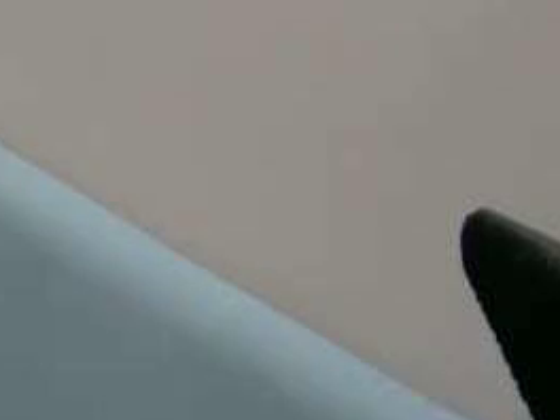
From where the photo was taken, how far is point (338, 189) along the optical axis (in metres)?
0.78

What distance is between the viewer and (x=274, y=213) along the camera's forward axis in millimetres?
794

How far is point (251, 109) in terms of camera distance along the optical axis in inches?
31.07

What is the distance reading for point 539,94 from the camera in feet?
2.42

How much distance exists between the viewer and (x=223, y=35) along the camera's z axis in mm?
787

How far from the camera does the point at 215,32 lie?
78.7 cm

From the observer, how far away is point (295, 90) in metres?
0.78

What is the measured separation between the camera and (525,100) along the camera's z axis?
2.436 feet

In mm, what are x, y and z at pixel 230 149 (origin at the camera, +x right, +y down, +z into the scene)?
(-60, -52, 796)

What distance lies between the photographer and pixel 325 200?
78.3 centimetres

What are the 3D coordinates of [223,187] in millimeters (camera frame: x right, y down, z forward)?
(-68, -19, 801)

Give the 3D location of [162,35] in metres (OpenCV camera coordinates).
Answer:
(-0.139, -0.154, 0.797)
